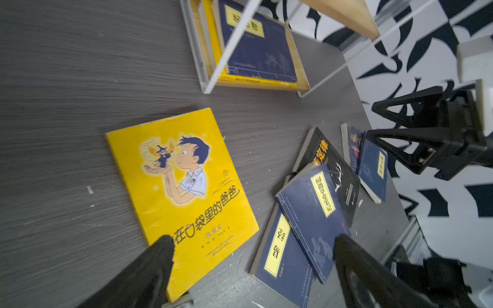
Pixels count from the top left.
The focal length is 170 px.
Q1. Horizontally, does moving the gripper right lead away from the black book near (319, 152)? Write 1 for yes and 0 for no.
A1. 0

Q2. For the yellow book near (172, 155) to end up at the navy book near (307, 199), does it shift right or left?
A2. Right

Q3. Taking the yellow label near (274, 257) as the fixed target, in which direction, right or left, must the yellow book near (172, 155) travel within the frame?
A3. Right

Q4. Is the yellow book near (172, 155) closer to the camera or farther from it than the black book near (319, 152)?
A4. Closer

Q5. In this wrist-camera image, is the black book near (319, 152) farther from the camera than the yellow label or closer to it?
A5. Farther

Q6. From the navy book near (307, 199), is the black book near (319, 152) down or up in the frame?
A6. Up

Q7. In the image, going from the yellow book near (172, 155) to the yellow label, is the direction up or down?
A7. Down

